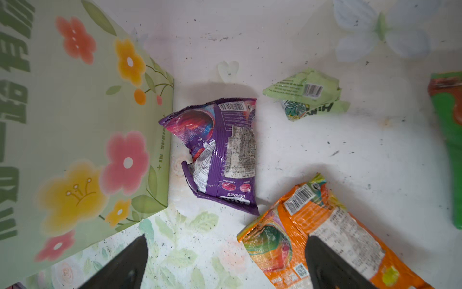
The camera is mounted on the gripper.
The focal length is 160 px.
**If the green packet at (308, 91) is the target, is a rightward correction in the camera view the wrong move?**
No.

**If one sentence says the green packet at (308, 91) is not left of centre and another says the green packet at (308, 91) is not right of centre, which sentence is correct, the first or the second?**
The first.

